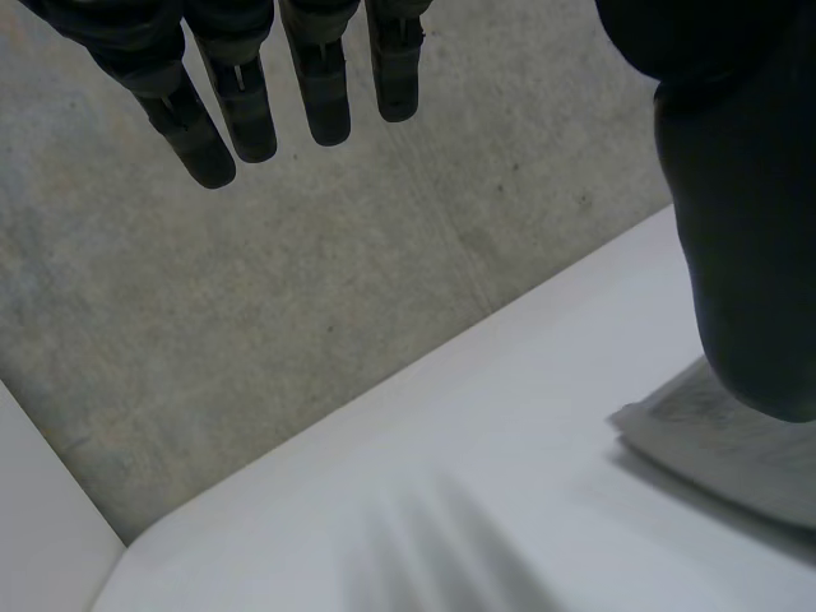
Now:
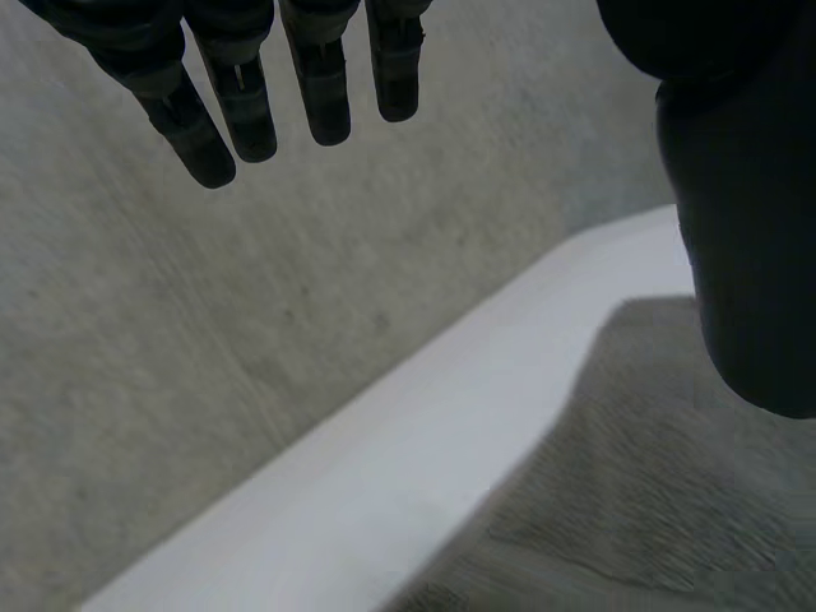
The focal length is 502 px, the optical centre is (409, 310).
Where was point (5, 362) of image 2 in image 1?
[278, 214]
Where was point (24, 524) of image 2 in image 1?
[293, 345]
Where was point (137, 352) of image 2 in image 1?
[372, 214]
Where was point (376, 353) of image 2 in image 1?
[578, 234]
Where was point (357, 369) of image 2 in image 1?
[559, 247]
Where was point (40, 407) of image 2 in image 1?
[302, 254]
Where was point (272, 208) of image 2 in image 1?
[490, 83]
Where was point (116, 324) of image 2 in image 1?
[357, 188]
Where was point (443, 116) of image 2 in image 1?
out of view
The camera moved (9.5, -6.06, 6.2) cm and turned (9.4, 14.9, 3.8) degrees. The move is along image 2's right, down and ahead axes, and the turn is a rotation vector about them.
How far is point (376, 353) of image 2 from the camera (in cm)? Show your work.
In image 1: (578, 234)
Lens distortion: small
Without the rotation = (578, 234) rotated by (-9.4, -14.9, -3.8) degrees = (438, 313)
Shift in x = 438 - 376 = 62 px
Pixels from centre = 438 - 409 = 29 px
Depth = (focal length * move right - pixels from centre * move ahead) / shift = (502 * 9.5 - 29 * 6.2) / 62 = (4769 - 179.8) / 62 = 4589.2 / 62 = 74.0 cm
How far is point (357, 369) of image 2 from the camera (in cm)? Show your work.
In image 1: (559, 247)
Lens distortion: small
Without the rotation = (559, 247) rotated by (-9.4, -14.9, -3.8) degrees = (422, 326)
Shift in x = 422 - 357 = 65 px
Pixels from centre = 422 - 409 = 13 px
Depth = (focal length * move right - pixels from centre * move ahead) / shift = (502 * 9.5 - 13 * 6.2) / 65 = (4769 - 80.6) / 65 = 4688.4 / 65 = 72.1 cm
